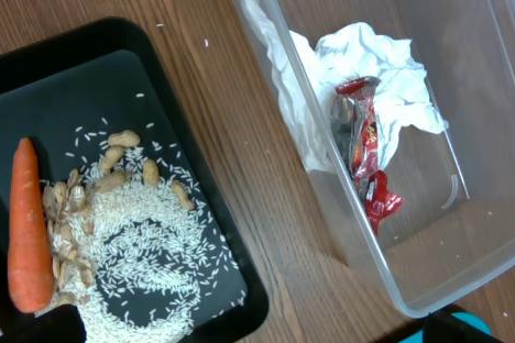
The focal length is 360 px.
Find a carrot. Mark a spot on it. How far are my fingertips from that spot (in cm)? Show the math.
Where the fingertips would meet: pixel (251, 325), depth ≈ 9.5 cm
Carrot: pixel (31, 280), depth ≈ 26.8 cm
Ahead = object depth - fingertip depth = 26.8 - 9.5 = 17.3 cm
Right of the fingertips ≈ -16.8 cm
Down from the fingertips ≈ 2.8 cm
Straight-line distance = √(ahead² + right² + down²) = √(17.3² + (-16.8)² + 2.8²) = 24.3 cm
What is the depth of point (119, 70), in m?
0.299
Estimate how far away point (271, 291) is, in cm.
34.3
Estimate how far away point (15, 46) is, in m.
0.279
